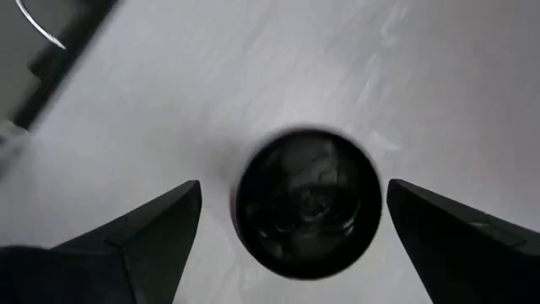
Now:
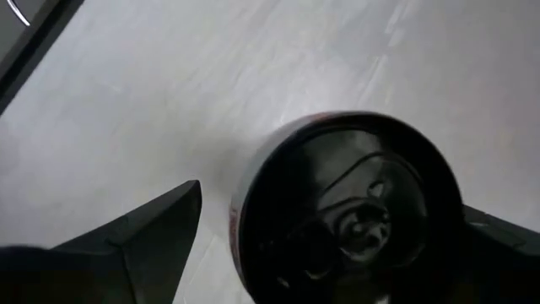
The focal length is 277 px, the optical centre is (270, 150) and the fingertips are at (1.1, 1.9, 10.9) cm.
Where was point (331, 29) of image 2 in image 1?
[328, 31]
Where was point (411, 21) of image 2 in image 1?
[404, 24]
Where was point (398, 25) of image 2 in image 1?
[394, 27]
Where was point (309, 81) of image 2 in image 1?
[305, 82]
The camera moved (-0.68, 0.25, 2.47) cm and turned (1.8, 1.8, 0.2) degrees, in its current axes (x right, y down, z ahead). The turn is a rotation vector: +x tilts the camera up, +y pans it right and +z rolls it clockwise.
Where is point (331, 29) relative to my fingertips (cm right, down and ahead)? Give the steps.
Match in image 1: (328, 31)
Lens distortion: small
With the camera's turn undone = (328, 31) rotated by (-1.8, -1.8, -0.2) degrees = (318, 42)
Parallax in x = 318 − 331 = -13 px
Pixels from centre = 318 − 270 = 48 px
Depth = (focal length × move right − pixels from centre × move ahead) / parallax = (277 × (-0.68) − 48 × 2.47) / (-13) = (-188.36 − 118.56) / (-13) = -306.92 / (-13) = 23.6 cm
Right of the camera = (x − centre x) × depth / focal length = (331 − 270) × 23.6 / 277 = 5.2 cm
Down from the camera = (y − centre y) × depth / focal length = (29 − 150) × 23.6 / 277 = -10.3 cm
Offset = (right, down, depth) − fingertips = (5.2, -10.3, 23.6) − (1.1, 1.9, 10.9) = (4.1, -12.2, 12.7) cm
If I closed now, would that point be between the fingertips? no
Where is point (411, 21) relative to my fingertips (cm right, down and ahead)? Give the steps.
Match in image 1: (404, 24)
Lens distortion: small
With the camera's turn undone = (404, 24) rotated by (-1.8, -1.8, -0.2) degrees = (391, 36)
Parallax in x = 391 − 411 = -20 px
Pixels from centre = 391 − 270 = 121 px
Depth = (focal length × move right − pixels from centre × move ahead) / parallax = (277 × (-0.68) − 121 × 2.47) / (-20) = (-188.36 − 298.87) / (-20) = -487.23 / (-20) = 24.4 cm
Right of the camera ≈ 12.6 cm
Down from the camera ≈ -11.5 cm
Offset = (right, down, depth) − fingertips = (12.6, -11.5, 24.4) − (1.1, 1.9, 10.9) = (11.5, -13.4, 13.5) cm
If I closed now, would that point be between the fingertips? no
